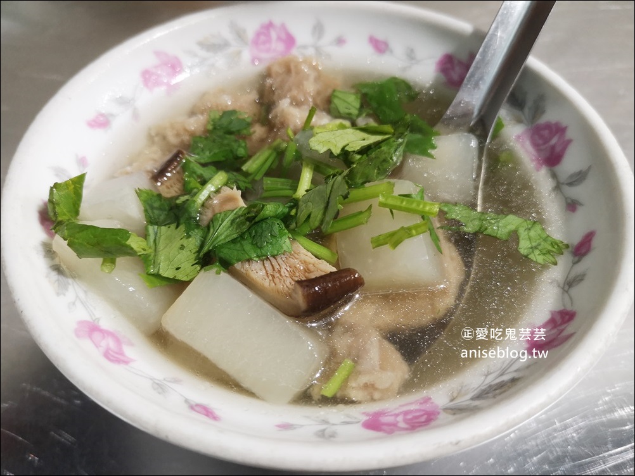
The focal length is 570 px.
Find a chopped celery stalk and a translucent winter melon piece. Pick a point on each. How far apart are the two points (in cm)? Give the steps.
Chopped celery stalk: pixel (409, 205), depth ~ 12.5 cm
Translucent winter melon piece: pixel (246, 337), depth ~ 11.7 cm
Gap across the image ~ 4.5 cm
Depth gap = 12.5 - 11.7 = 0.8 cm
Straight-line distance = sqrt(gap across the image**2 + depth gap**2) = sqrt(4.5**2 + 0.8**2) = 4.6 cm
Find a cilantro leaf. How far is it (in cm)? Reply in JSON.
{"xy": [505, 228], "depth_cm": 14.2}
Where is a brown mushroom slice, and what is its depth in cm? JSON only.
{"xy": [281, 276], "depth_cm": 12.7}
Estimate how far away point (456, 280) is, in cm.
13.7
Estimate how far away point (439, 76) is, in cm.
17.2
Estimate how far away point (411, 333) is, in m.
0.132
